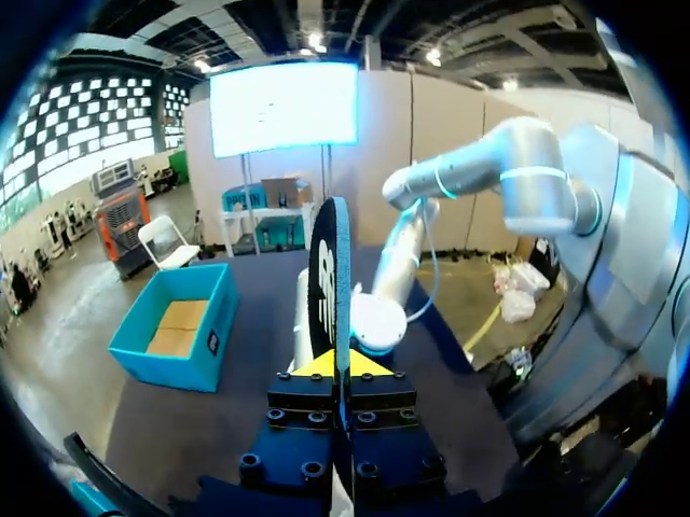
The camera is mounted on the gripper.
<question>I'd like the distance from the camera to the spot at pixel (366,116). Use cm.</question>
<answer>164.6 cm</answer>
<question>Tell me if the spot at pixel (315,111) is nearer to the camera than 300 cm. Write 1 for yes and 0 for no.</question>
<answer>1</answer>
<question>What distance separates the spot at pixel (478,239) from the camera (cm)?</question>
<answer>239.0 cm</answer>
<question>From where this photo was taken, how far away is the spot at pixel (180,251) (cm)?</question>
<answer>161.5 cm</answer>
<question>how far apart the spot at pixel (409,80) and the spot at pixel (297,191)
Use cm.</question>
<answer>140.9 cm</answer>
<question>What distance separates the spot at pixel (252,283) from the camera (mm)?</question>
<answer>798 mm</answer>
